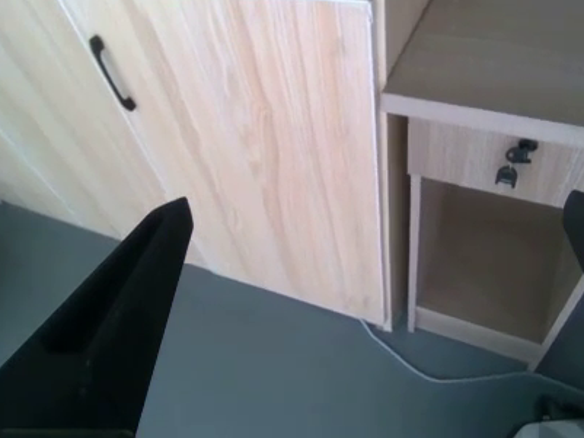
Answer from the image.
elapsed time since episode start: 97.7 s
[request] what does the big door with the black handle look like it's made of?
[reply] It looks like pale wood or a wood-grain board.
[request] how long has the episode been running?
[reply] 97.7 s
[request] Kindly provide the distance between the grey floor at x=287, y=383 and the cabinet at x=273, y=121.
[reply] About 22.0 in.
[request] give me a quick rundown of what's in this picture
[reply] A tilted view of light wood-grain furniture on a grey floor, with a black-handled door, a drawer with keys in its lock above an open compartment, a pale cable on the floor, and dark gripper fingers at the edges.
